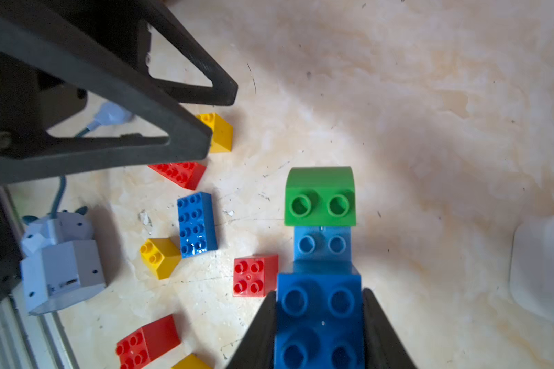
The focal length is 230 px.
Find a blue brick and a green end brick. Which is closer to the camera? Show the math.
Blue brick: pixel (194, 206), depth ≈ 26.5 cm
Green end brick: pixel (320, 191), depth ≈ 10.2 cm
Comparison: 10.2 < 26.5
Closer to the camera: green end brick
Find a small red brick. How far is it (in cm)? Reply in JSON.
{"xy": [255, 269], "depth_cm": 21.6}
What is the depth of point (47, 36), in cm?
6.7
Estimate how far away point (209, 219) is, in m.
0.268
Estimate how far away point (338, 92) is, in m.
0.281
